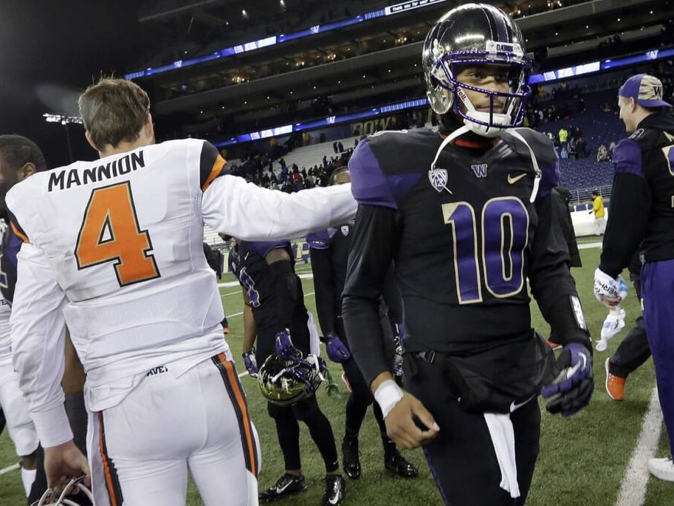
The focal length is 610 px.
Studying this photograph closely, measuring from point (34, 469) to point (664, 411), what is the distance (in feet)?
12.4

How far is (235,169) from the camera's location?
41.0 metres

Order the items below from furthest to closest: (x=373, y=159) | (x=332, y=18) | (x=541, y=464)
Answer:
1. (x=332, y=18)
2. (x=541, y=464)
3. (x=373, y=159)

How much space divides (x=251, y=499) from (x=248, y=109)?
47194 mm

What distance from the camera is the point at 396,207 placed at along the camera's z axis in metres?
1.92

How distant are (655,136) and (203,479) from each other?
10.1 feet

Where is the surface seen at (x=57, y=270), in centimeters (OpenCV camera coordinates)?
(-92, 6, 198)

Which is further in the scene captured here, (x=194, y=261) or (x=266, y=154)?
(x=266, y=154)

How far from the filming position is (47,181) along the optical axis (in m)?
1.99

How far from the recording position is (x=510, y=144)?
2.06m

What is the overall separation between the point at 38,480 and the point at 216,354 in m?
1.61

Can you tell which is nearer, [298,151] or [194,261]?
[194,261]

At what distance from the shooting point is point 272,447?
212 inches

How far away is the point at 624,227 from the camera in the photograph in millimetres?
3635

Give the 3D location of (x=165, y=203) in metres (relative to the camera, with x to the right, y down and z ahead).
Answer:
(-0.54, -0.16, 1.92)

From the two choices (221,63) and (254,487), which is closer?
(254,487)

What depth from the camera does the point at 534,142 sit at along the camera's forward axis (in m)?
2.10

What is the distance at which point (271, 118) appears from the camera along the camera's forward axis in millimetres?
44893

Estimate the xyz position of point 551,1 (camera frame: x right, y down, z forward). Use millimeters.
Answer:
(12859, -15166, 37176)

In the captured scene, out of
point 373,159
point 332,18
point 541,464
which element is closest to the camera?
point 373,159

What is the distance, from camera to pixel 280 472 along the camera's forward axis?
4.77 meters

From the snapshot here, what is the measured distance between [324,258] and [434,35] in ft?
8.70

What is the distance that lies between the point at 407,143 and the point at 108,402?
4.16 feet
